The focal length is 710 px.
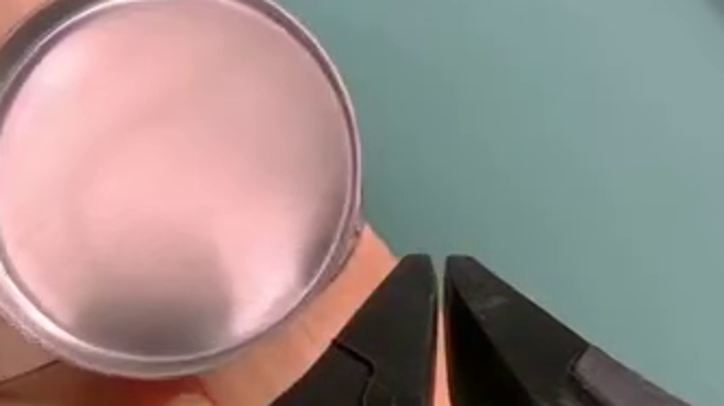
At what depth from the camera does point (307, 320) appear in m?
0.217

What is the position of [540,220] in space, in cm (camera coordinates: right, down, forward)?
(6.5, 0.6, 25.8)

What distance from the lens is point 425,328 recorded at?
8.0 cm

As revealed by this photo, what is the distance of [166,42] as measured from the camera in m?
0.142

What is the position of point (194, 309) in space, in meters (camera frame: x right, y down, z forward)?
(-0.032, 0.021, 0.139)

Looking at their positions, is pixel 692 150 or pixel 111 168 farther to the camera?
pixel 692 150

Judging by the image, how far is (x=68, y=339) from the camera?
0.441 feet

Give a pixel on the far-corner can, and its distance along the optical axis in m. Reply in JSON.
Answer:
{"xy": [157, 168], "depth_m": 0.142}

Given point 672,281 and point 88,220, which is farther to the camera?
point 672,281

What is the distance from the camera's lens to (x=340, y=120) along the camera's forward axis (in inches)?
5.53

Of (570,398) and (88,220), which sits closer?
(570,398)

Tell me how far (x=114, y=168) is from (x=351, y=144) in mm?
47

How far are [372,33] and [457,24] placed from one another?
3.2 cm

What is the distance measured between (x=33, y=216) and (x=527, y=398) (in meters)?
0.110

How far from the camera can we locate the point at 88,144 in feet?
0.465

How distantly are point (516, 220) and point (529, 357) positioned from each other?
0.622ft

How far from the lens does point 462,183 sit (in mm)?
259

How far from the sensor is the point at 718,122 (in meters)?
0.259
